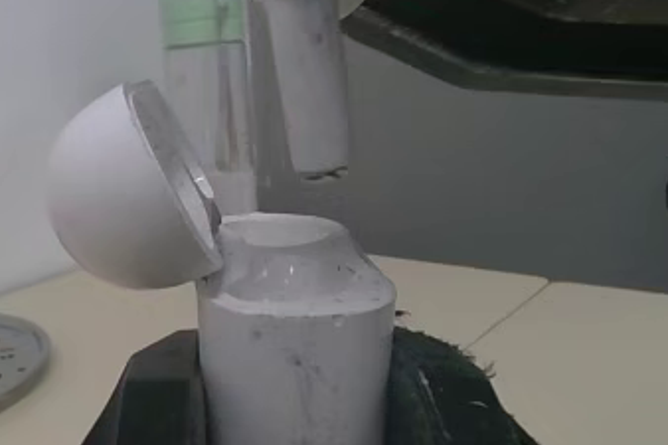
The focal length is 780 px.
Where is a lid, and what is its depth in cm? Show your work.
Location: (135, 216)
Endpoints: (83, 110), (171, 285)
Apparent span = sqrt((171 - 83)^2 + (285 - 110)^2) = 196 px
Physical span ≈ 2.0 cm
Depth = focal length * physical span / apparent span = 780 * 2.0 / 196 = 8.0 cm
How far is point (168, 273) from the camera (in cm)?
7.9
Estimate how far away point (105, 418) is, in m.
0.076
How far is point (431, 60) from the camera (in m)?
0.096
